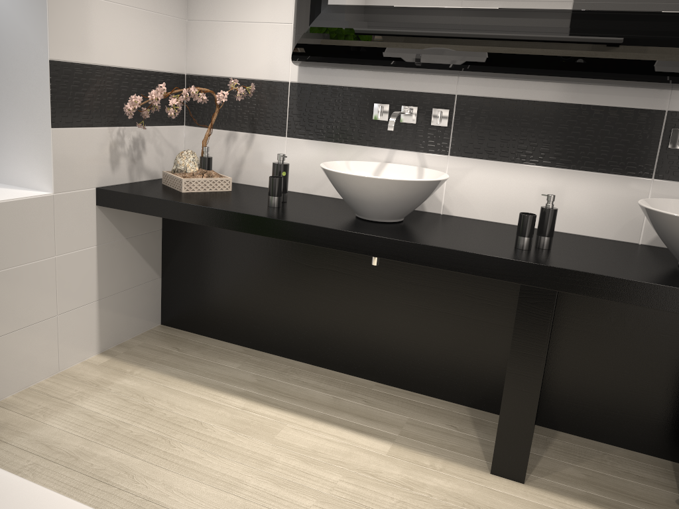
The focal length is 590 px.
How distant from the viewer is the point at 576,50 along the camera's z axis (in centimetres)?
225

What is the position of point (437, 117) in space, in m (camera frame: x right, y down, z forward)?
(0.45, -0.54, 2.68)

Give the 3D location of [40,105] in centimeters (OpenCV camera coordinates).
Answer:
(-126, -55, 248)

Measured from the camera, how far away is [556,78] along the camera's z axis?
241cm

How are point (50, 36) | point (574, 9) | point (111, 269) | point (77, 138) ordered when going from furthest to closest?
point (111, 269)
point (77, 138)
point (50, 36)
point (574, 9)

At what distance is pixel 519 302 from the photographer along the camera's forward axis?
2.08 meters

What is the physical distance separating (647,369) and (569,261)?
2.29ft

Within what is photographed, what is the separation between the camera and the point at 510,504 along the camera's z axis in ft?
6.83

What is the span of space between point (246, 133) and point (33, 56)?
106 cm

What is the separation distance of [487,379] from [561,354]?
1.14 feet

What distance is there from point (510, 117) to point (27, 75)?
2.08m

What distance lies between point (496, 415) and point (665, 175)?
1264 mm

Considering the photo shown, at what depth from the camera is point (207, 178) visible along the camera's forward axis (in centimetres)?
288

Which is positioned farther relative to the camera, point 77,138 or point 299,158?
point 299,158

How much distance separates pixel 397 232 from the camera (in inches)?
91.7

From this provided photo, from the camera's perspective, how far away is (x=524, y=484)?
2196 mm

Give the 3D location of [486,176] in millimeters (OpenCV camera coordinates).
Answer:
(673, -268, 2691)

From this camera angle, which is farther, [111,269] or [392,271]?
[111,269]

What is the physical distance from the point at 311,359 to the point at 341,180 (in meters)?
1.08

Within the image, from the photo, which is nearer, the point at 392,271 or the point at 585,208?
the point at 585,208

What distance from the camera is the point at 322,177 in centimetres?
301

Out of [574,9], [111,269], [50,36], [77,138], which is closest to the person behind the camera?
[574,9]

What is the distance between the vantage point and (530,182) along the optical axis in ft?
8.61
